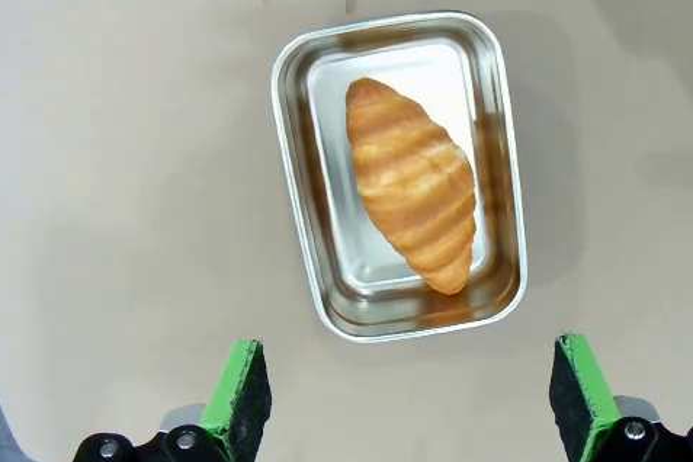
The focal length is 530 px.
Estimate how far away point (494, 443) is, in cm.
40.1
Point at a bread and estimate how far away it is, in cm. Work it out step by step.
Pixel: (413, 173)
Opposite edges: (346, 98), (469, 252)
Size in pixels = sqrt((469 - 346)^2 + (252 - 98)^2) = 197 px
Actual size: about 12.0 cm
Depth = focal length * actual size / size in pixels = 530 * 12.0 / 197 = 32.3 cm
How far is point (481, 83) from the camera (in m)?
0.317
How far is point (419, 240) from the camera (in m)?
0.313
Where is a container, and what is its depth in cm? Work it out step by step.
Pixel: (436, 57)
Opposite edges: (378, 21), (428, 334)
Size in pixels = sqrt((428 - 378)^2 + (334 - 21)^2) = 317 px
Actual size: about 19.4 cm
Depth = focal length * actual size / size in pixels = 530 * 19.4 / 317 = 32.4 cm
